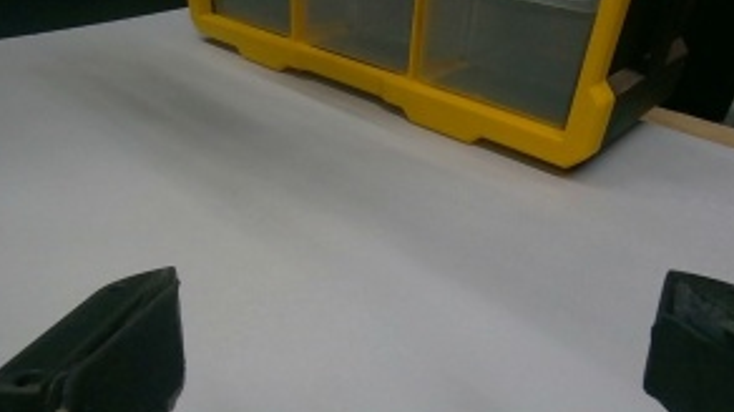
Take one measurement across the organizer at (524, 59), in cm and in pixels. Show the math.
Real size ≈ 30.9 cm
Edge pixels: (267, 66), (679, 66)
Size in pixels = 679 - 267 = 412 px
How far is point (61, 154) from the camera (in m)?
0.332
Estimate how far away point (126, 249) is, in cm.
25.8
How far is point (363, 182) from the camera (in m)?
0.316
